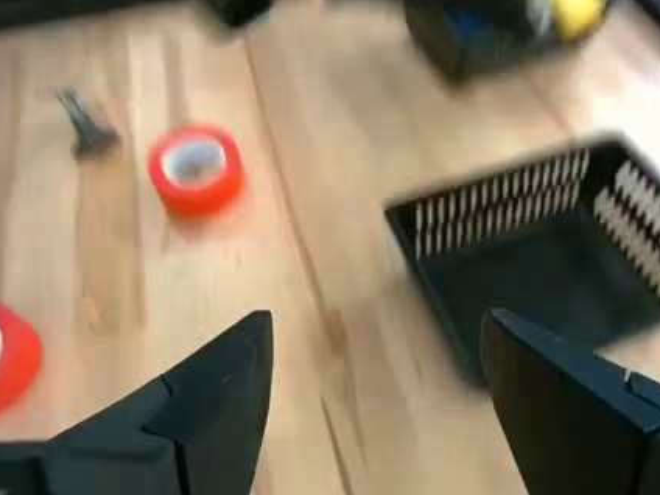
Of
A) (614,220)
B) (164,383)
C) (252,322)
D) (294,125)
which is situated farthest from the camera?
(294,125)

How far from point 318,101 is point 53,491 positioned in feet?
1.266

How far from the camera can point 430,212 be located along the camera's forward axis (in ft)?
0.932

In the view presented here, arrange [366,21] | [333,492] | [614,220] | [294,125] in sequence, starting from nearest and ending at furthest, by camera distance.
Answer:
[333,492], [614,220], [294,125], [366,21]

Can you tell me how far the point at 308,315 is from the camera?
11.74 inches

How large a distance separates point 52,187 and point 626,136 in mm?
417

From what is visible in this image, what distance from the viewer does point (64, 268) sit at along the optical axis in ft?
1.061

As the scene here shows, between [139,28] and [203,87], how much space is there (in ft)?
0.360

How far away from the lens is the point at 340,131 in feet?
1.250

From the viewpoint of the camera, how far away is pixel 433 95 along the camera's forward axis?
399 millimetres

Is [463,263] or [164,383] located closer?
[164,383]

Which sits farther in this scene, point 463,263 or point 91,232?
point 91,232

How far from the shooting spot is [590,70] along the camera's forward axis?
1.338ft

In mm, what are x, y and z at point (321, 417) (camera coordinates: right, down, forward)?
(-4, 89, 265)

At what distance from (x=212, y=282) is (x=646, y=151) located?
31.6 centimetres

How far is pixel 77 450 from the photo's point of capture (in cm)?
5.5

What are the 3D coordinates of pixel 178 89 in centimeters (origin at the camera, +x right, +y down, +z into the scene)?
(-12.3, -12.8, 41.4)

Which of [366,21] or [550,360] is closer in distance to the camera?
[550,360]

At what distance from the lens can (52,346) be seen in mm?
294

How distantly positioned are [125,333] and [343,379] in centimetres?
12.9

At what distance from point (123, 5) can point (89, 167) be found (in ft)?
0.656

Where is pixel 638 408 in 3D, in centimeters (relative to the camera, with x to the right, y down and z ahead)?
(3.9, 2.0, 6.2)

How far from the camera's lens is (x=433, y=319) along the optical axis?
29.3cm
